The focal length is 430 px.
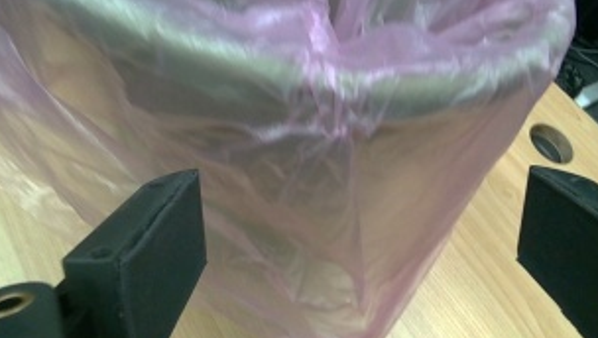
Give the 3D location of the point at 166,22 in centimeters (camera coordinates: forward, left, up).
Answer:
(9.7, 2.9, 3.3)

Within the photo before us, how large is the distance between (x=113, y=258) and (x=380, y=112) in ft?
0.222

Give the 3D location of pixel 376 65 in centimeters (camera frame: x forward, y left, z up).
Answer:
(10.5, -1.9, 2.6)

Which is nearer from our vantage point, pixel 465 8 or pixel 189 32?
pixel 189 32

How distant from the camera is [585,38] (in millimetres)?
1707

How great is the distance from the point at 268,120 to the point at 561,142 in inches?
16.08

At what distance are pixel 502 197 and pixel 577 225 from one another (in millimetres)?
308

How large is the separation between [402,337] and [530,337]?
0.100 metres

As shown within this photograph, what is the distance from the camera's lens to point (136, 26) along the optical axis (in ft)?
0.319

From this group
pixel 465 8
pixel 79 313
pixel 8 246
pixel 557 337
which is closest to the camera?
pixel 79 313

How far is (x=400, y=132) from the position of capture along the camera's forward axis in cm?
11.2

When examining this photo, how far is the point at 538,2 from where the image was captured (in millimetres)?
153

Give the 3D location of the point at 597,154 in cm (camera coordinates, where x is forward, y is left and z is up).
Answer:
(41.4, -30.4, 1.5)

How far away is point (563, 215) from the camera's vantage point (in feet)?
0.252

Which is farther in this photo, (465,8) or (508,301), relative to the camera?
(508,301)

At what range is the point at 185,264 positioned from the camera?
87mm

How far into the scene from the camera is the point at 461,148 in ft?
0.436

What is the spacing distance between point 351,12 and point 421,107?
0.105 meters

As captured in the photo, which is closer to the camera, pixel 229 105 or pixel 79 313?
pixel 79 313

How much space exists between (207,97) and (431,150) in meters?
0.066

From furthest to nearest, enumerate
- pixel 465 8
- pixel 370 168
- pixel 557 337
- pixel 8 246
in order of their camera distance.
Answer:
1. pixel 557 337
2. pixel 8 246
3. pixel 465 8
4. pixel 370 168

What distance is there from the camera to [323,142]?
0.108 metres

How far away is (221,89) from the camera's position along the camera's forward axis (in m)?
0.102
